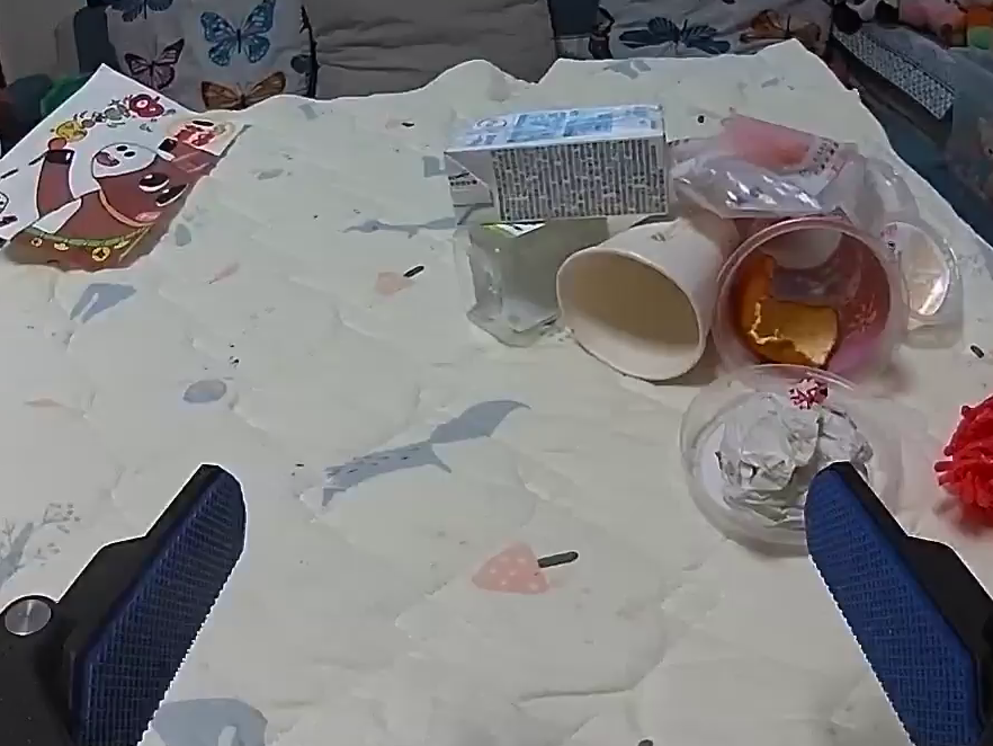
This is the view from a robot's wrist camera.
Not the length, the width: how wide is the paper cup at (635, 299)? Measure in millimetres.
Maybe 73 mm.
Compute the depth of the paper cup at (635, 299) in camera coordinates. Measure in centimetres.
Maybe 31.6 cm.
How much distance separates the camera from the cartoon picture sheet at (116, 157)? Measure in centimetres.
I'd estimate 53.8 cm.
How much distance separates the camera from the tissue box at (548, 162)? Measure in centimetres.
32.2 cm, roughly.
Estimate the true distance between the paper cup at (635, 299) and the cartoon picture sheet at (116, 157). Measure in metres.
Straight line: 0.482 m.
